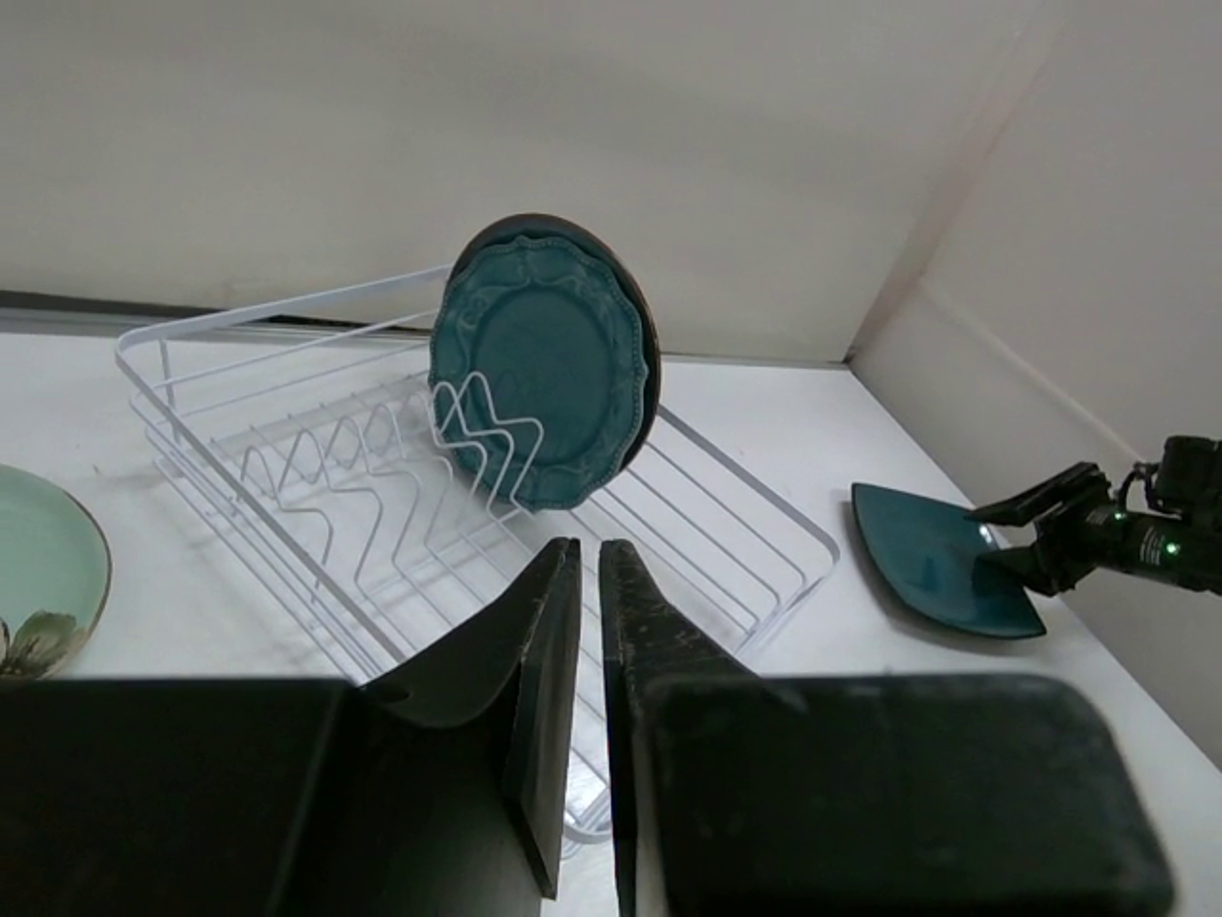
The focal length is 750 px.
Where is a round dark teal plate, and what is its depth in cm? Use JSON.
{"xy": [537, 316], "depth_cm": 55.6}
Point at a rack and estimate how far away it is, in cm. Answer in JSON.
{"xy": [308, 444], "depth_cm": 58.3}
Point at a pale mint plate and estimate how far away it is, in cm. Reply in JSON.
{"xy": [52, 545], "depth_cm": 42.7}
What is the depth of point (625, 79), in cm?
66.4
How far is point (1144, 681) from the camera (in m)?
0.761
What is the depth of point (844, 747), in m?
0.032
